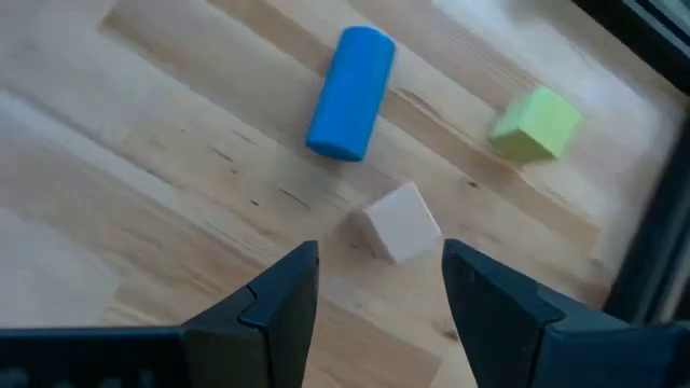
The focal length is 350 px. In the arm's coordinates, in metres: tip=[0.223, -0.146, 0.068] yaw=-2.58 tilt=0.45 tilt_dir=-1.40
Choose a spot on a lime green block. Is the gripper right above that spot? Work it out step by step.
Lime green block: pixel (530, 136)
Where the gripper would land: (345, 237)
Error right in the image ≈ 0.097 m
Error up in the image ≈ 0.054 m
Image right, in the arm's axes = (cos(yaw), sin(yaw)) = (cos(-2.58), sin(-2.58)) = (-0.846, -0.533)
Image up, in the arm's axes = (-sin(yaw), cos(yaw)) = (0.533, -0.846)
Move = error right * image right + error up * image up = 0.097 * (-0.846, -0.533) + 0.054 * (0.533, -0.846) = (-0.053, -0.097) m
Goal = tip + move = (0.223, -0.146) + (-0.053, -0.097) = (0.170, -0.243) m
Length of the move = sqrt((-0.053)^2 + (-0.097)^2) = 0.111 m
Lined up (within 0.02 m)? 0.111 >= 0.02, so no
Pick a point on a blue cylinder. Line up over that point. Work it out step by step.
Blue cylinder: pixel (341, 128)
Where the gripper would land: (345, 237)
Error right in the image ≈ -0.006 m
Error up in the image ≈ 0.052 m
Image right, in the arm's axes = (cos(yaw), sin(yaw)) = (cos(-2.58), sin(-2.58)) = (-0.846, -0.533)
Image up, in the arm's axes = (-sin(yaw), cos(yaw)) = (0.533, -0.846)
Move = error right * image right + error up * image up = -0.006 * (-0.846, -0.533) + 0.052 * (0.533, -0.846) = (0.033, -0.041) m
Goal = tip + move = (0.223, -0.146) + (0.033, -0.041) = (0.256, -0.187) m
Length of the move = sqrt(0.033^2 + (-0.041)^2) = 0.053 m
Lined up before the move (within 0.02 m)? 0.053 >= 0.02, so no
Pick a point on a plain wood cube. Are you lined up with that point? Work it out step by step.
Plain wood cube: pixel (401, 230)
Where the gripper would land: (345, 237)
Error right in the image ≈ 0.023 m
Error up in the image ≈ 0.005 m
Image right, in the arm's axes = (cos(yaw), sin(yaw)) = (cos(-2.58), sin(-2.58)) = (-0.846, -0.533)
Image up, in the arm's axes = (-sin(yaw), cos(yaw)) = (0.533, -0.846)
Move = error right * image right + error up * image up = 0.023 * (-0.846, -0.533) + 0.005 * (0.533, -0.846) = (-0.017, -0.016) m
Goal = tip + move = (0.223, -0.146) + (-0.017, -0.016) = (0.206, -0.162) m
Length of the move = sqrt((-0.017)^2 + (-0.016)^2) = 0.023 m
Lined up (within 0.02 m)? 0.023 >= 0.02, so no
